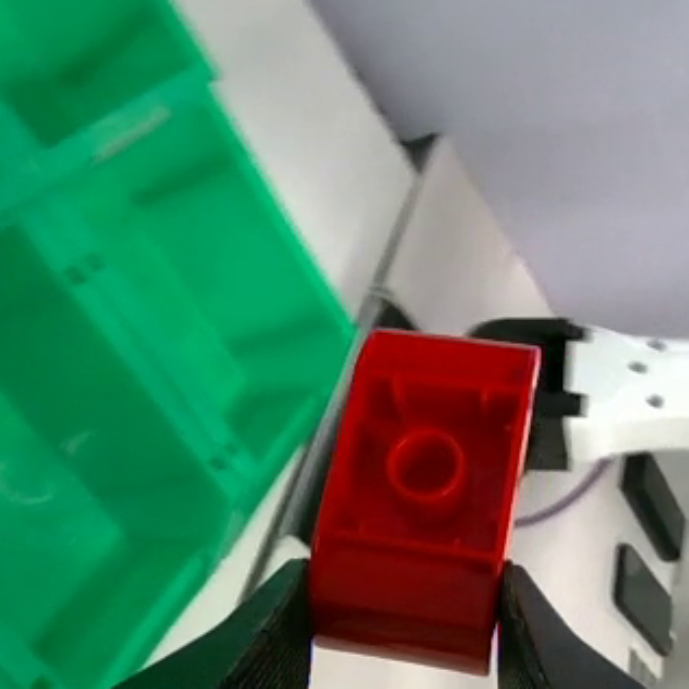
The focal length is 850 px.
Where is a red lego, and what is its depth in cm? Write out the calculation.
Location: (414, 524)
Endpoints: (392, 657), (446, 338)
Span in pixels = sqrt((446 - 392)^2 + (657 - 338)^2) = 324 px
Actual span ≈ 5.6 cm
Distance from the camera = focal length * actual span / span in pixels = 850 * 5.6 / 324 = 14.7 cm
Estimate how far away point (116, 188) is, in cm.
40.4
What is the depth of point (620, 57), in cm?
61.4
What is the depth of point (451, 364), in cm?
14.8
